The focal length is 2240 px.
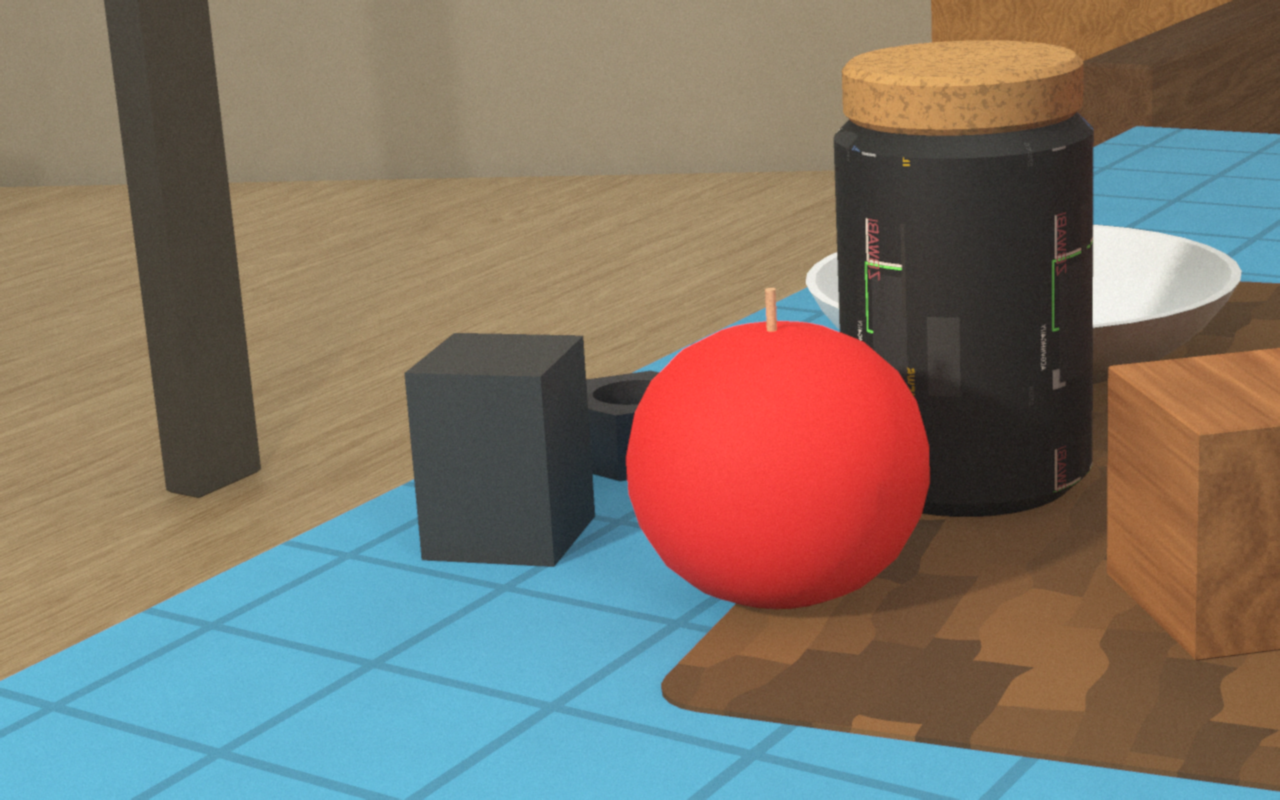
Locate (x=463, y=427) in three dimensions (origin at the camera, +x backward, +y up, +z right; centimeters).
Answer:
(-58.6, -0.7, -4.6)

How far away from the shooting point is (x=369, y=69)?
4269mm

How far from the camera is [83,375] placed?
313.7 centimetres

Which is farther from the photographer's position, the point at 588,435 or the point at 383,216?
the point at 383,216

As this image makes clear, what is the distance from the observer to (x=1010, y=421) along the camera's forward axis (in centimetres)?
59.1

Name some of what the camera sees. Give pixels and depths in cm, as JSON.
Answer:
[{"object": "block", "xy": [501, 448], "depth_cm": 58.5}]

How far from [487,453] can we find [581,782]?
134mm

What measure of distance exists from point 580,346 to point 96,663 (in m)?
0.15

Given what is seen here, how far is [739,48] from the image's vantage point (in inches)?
162.72

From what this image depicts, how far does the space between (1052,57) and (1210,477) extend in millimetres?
142

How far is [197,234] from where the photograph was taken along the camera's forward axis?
2553 millimetres

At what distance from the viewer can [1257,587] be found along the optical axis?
50.6cm

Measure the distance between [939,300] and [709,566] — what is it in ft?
0.34

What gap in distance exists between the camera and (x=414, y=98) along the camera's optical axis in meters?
4.27

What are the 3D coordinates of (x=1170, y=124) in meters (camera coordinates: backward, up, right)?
(-2.150, 0.264, 0.508)

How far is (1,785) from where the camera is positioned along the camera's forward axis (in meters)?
0.49

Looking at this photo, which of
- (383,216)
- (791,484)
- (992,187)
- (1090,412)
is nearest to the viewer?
(791,484)

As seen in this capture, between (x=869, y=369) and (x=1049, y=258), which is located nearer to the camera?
(x=869, y=369)
